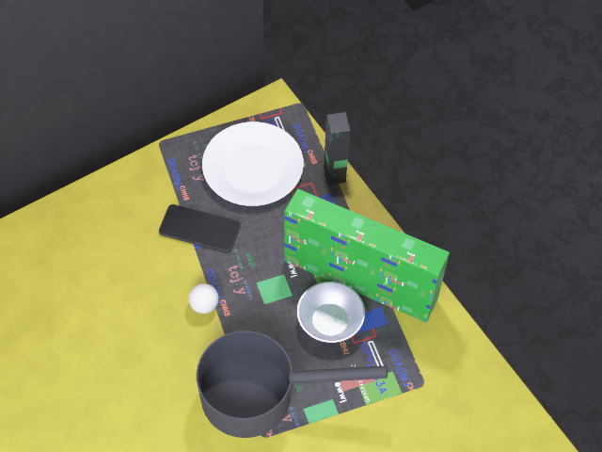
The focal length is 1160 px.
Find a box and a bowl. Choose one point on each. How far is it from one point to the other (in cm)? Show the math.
Box: pixel (363, 255), depth ≈ 211.4 cm
Bowl: pixel (330, 312), depth ≈ 221.6 cm
Gap across the image ≈ 12.4 cm
Depth gap = 221.6 − 211.4 = 10.2 cm
Total distance = √(gap across the image² + depth gap²) = √(12.4² + 10.2²) = 16.1 cm
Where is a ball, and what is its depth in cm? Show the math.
Pixel: (203, 298)
Opposite edges: (204, 283), (204, 313)
Span in pixels = 313 − 283 = 30 px
Actual span ≈ 5.5 cm
Distance = focal length × actual span / span in pixels = 1160 × 5.5 / 30 = 212.7 cm
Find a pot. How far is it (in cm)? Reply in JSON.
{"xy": [257, 382], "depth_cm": 213.9}
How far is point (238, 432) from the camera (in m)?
2.07
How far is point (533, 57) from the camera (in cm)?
339.6
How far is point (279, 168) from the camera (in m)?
2.38
